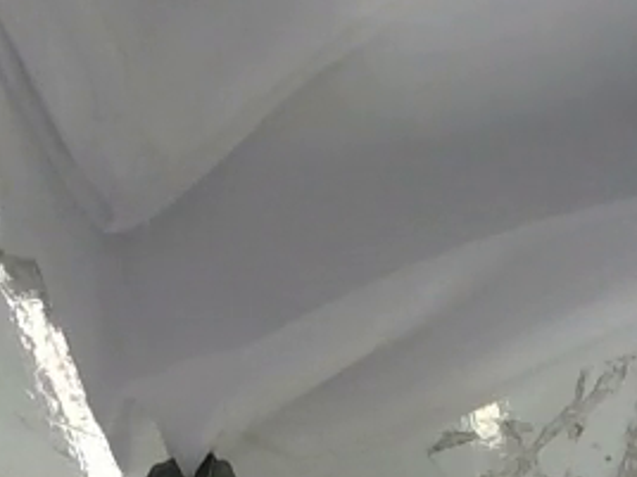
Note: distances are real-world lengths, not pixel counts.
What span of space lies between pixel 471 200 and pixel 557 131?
0.090 ft

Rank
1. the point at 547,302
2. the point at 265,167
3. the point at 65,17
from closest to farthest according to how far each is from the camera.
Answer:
the point at 65,17 < the point at 265,167 < the point at 547,302

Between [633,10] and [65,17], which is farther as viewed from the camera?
[633,10]

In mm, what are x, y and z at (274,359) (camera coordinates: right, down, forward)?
(-12, 32, 249)

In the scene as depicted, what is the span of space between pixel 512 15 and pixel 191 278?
102 mm

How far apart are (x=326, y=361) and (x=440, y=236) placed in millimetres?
45

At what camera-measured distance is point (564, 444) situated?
0.281 metres

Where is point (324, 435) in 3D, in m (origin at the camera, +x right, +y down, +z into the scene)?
(0.002, 0.055, 0.260)

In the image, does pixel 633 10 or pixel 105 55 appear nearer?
pixel 105 55

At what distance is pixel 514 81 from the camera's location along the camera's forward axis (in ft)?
0.817

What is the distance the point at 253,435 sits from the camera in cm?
25.4

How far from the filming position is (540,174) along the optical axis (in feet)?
0.839

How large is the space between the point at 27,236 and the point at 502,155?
123 millimetres

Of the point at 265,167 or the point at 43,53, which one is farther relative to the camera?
the point at 265,167

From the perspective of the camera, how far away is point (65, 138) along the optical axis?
223mm

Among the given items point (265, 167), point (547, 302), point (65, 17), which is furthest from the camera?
point (547, 302)

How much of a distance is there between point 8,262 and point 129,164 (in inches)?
1.53

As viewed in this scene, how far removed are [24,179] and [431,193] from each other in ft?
0.339

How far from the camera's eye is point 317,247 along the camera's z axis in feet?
0.809

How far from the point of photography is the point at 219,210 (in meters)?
0.239

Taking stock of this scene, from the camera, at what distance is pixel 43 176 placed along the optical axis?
22.4 cm

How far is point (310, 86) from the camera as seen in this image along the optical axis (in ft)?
0.778

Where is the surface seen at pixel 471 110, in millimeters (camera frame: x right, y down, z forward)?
(38, -32, 248)
